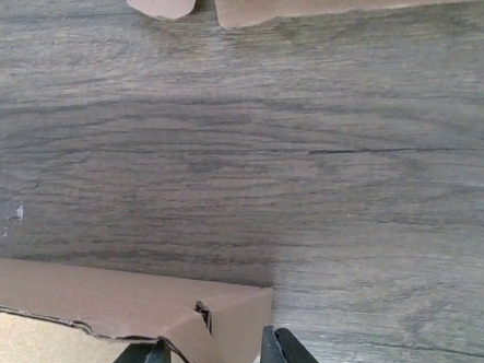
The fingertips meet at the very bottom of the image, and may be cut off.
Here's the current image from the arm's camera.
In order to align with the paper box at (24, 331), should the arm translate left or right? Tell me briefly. Left, no doubt.
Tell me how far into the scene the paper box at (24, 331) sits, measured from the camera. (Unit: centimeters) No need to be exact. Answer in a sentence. The depth is 11 centimetres.
